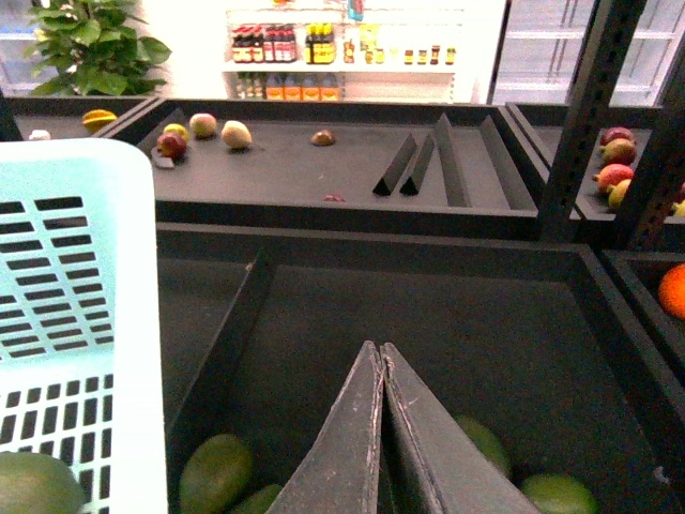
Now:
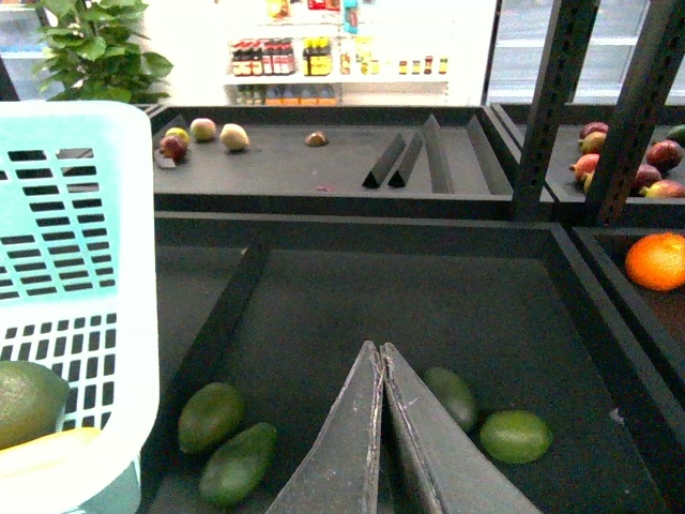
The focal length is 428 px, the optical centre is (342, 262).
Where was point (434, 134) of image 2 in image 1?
[446, 136]
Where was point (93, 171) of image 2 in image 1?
[84, 222]
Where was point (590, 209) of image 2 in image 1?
[620, 229]
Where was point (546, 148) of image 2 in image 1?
[580, 167]
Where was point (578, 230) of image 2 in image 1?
[609, 254]
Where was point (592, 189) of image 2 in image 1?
[623, 208]
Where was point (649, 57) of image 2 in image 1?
out of view
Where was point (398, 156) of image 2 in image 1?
[410, 160]
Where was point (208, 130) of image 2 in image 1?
[208, 126]
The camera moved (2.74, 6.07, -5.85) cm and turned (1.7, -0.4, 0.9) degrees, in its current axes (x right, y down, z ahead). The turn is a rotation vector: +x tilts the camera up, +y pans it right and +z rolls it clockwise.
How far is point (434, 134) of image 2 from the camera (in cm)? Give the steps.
In image 1: (446, 136)
Lens distortion: small
With the camera's turn undone = (446, 136) rotated by (-1.7, 0.4, -0.9) degrees = (446, 148)
Parallax in y = 148 − 134 = 14 px
Pixels from centre = 148 − 262 = -114 px
Depth = (focal length × move down − pixels from centre × move ahead) / parallax = (428 × 6.07 − (-114) × (-5.85)) / 14 = (2597.96 − 666.9) / 14 = 1931.06 / 14 = 137.9 cm
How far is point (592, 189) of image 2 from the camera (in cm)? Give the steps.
In image 1: (623, 208)
Lens distortion: small
With the camera's turn undone = (623, 208) rotated by (-1.7, 0.4, -0.9) degrees = (626, 216)
Parallax in x = 626 − 592 = 34 px
Pixels from centre = 626 − 342 = 284 px
Depth = (focal length × move right − pixels from centre × move ahead) / parallax = (428 × 2.74 − 284 × (-5.85)) / 34 = (1172.72 − (-1661.4)) / 34 = 2834.12 / 34 = 83.4 cm
